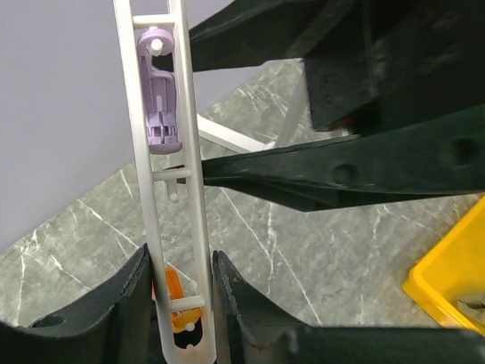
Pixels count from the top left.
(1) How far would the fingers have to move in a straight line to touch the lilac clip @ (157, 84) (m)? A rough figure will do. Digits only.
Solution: 0.07
